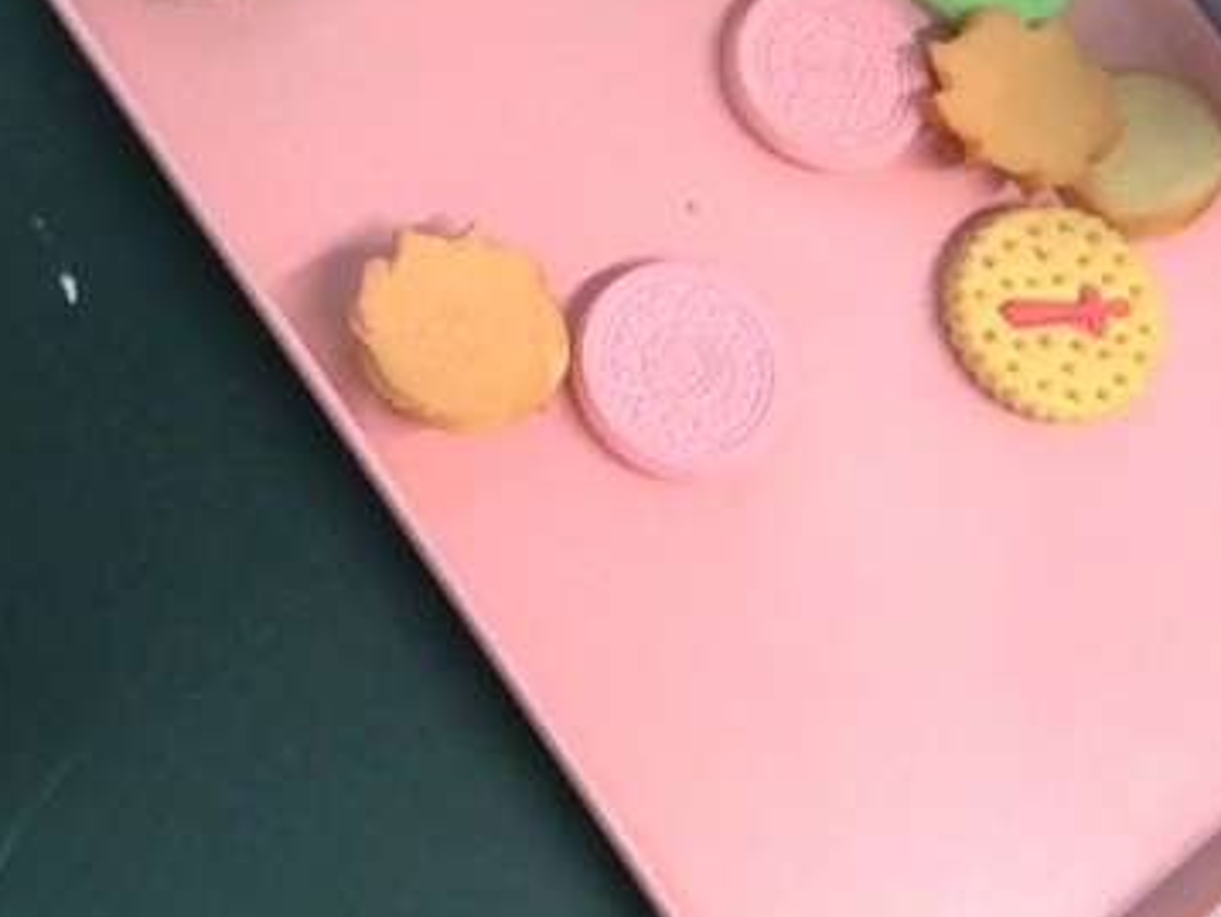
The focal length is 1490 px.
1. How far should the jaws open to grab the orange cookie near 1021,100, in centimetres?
It measures about 3.9 centimeters.
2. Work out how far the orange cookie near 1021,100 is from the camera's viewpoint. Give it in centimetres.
The orange cookie near 1021,100 sits about 31.1 centimeters away.
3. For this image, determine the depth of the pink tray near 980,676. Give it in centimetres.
Looks like 29.4 centimeters.
